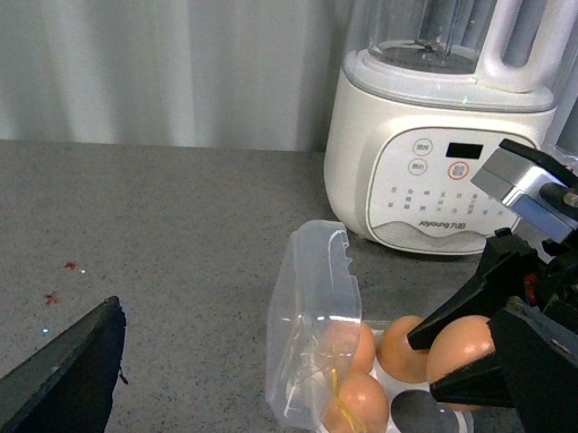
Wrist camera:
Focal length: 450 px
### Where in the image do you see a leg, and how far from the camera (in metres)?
I can't spot any leg.

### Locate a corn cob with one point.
I can't spot any corn cob.

